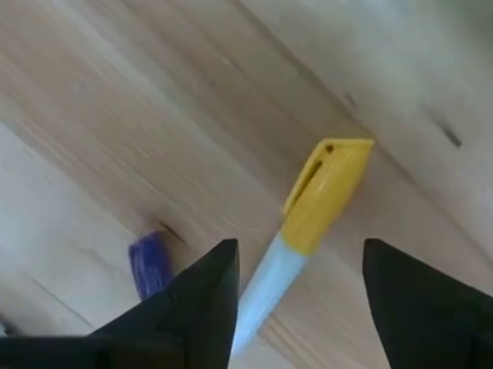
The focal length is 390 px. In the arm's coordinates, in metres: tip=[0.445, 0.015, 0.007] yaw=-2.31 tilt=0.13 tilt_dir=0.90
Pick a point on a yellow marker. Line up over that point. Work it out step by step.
Yellow marker: at (332, 170)
Where the gripper would land: (302, 240)
Gap right in the picture ≈ 0.007 m
Gap up in the picture ≈ 0.022 m
Picture right, in the arm's axes = (cos(yaw), sin(yaw)) = (cos(-2.31), sin(-2.31)) = (-0.674, -0.739)
Picture up, in the arm's axes = (-sin(yaw), cos(yaw)) = (0.739, -0.674)
Move = gap right × picture right + gap up × picture up = 0.007 × (-0.674, -0.739) + 0.022 × (0.739, -0.674) = (0.012, -0.020) m
Goal = tip + move = (0.445, 0.015) + (0.012, -0.020) = (0.457, -0.005) m
Length of the move = √(0.012² + (-0.020)²) = 0.023 m
Lined up before the move (within 0.02 m)? 0.023 ≥ 0.02, so no
